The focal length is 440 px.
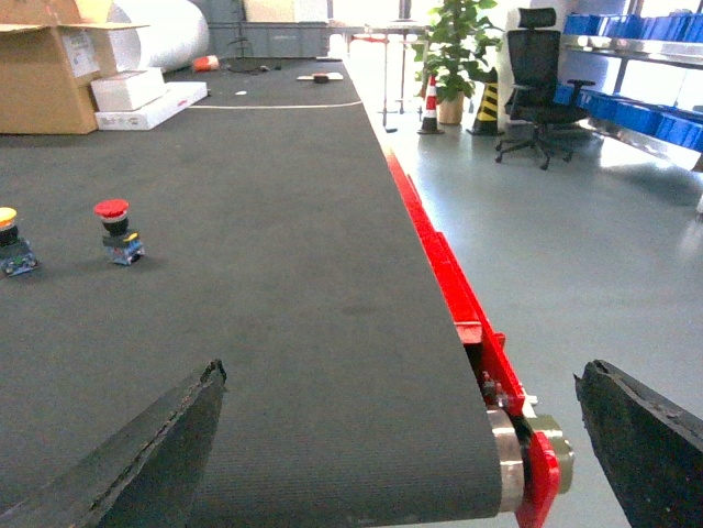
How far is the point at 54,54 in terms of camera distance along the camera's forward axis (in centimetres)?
104.6

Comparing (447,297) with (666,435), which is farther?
(447,297)

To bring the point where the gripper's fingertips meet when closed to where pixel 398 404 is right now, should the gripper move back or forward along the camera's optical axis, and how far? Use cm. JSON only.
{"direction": "forward", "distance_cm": 27.6}

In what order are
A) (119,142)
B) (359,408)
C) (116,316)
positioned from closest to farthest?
(359,408), (116,316), (119,142)

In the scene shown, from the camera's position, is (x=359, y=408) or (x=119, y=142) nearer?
(x=359, y=408)

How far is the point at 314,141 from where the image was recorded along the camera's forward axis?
1105 millimetres

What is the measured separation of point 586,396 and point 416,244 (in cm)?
54.0

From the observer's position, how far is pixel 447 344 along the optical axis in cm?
44.1

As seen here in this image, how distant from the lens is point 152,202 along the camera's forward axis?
761 millimetres

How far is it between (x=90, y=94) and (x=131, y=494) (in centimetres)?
137.6

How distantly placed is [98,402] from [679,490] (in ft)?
1.371

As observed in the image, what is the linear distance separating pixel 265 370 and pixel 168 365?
92mm

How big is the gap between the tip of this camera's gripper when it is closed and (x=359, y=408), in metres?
0.288

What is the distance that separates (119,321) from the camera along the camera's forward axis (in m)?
0.469

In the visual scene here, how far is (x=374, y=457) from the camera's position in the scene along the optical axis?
0.342m

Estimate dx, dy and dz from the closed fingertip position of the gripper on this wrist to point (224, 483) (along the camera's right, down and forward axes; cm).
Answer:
(-10.7, 13.2, 22.3)

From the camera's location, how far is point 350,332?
0.458 meters

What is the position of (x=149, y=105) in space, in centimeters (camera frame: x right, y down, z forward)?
(-59.8, -48.5, 126.1)

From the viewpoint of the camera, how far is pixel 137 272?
557 millimetres

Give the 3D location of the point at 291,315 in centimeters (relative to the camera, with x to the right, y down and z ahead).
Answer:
(-7.3, 4.5, 48.2)

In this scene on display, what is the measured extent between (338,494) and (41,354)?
31.9 centimetres

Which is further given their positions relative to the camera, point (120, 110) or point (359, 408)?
point (120, 110)

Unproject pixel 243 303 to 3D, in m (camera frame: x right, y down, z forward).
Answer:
(-0.131, 0.034, 0.502)

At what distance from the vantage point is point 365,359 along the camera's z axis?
42.4cm

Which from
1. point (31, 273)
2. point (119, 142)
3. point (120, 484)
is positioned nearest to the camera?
point (120, 484)

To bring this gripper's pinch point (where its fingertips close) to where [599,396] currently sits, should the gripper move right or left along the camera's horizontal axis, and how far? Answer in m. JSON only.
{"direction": "right", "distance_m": 0.042}

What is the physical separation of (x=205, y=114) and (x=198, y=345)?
1.140m
